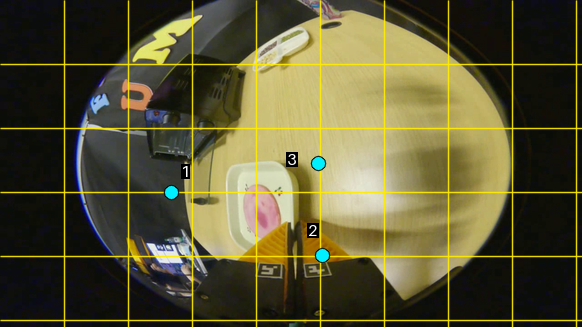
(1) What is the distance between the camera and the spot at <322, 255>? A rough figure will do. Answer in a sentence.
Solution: The camera is 8 cm from the spot at <322, 255>.
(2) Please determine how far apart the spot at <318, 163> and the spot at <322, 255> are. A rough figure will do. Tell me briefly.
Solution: Straight line: 11 cm.
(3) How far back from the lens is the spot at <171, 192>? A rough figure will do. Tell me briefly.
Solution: Maybe 97 cm.
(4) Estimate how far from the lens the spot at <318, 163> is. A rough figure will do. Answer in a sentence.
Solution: The spot at <318, 163> sits about 16 cm away.
